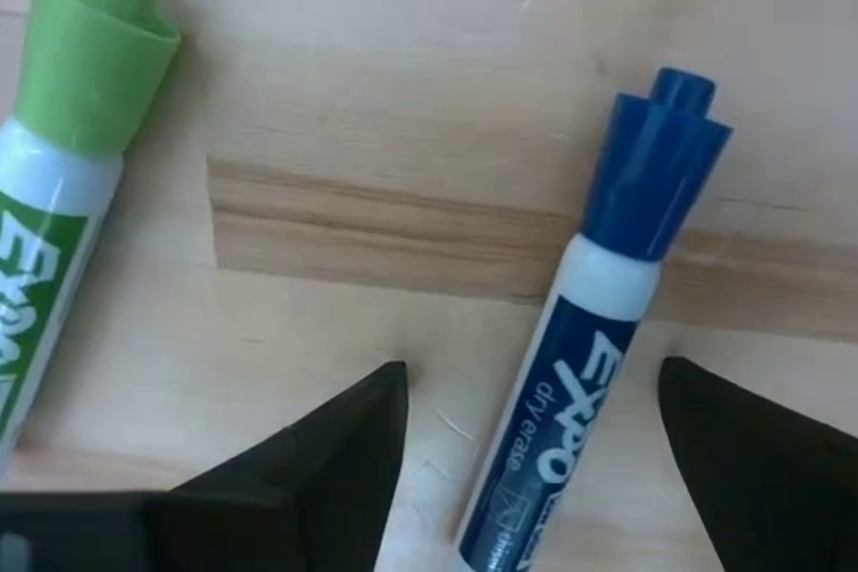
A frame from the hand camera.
<question>Getting the blue-capped marker @ (664, 142) to the green marker @ (99, 42) means moving it which way on screen, right or left?
(A) left
(B) right</question>
<answer>A</answer>
<question>To get the blue-capped marker @ (664, 142) onto the green marker @ (99, 42), is the required image direction down or up?
(A) up
(B) down</question>
<answer>A</answer>
